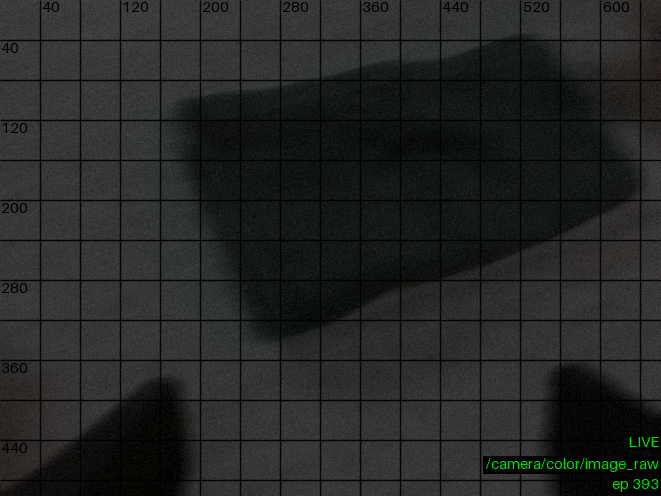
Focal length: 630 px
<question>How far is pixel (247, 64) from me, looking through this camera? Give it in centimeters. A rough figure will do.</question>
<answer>39cm</answer>
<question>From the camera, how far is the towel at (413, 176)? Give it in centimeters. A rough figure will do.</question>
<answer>40cm</answer>
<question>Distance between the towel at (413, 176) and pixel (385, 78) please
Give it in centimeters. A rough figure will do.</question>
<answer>6cm</answer>
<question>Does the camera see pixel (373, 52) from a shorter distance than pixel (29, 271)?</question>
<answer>nope</answer>
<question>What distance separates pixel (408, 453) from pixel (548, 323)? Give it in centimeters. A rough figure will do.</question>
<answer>13cm</answer>
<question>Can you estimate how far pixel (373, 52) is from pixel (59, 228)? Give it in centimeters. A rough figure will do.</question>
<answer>23cm</answer>
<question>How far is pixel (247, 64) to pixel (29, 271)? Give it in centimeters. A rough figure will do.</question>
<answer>18cm</answer>
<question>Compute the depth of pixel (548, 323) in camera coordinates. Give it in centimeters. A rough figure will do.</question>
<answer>40cm</answer>
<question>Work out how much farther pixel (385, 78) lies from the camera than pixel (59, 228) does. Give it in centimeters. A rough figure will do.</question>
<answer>9cm</answer>
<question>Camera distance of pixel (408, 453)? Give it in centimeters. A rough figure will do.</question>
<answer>33cm</answer>
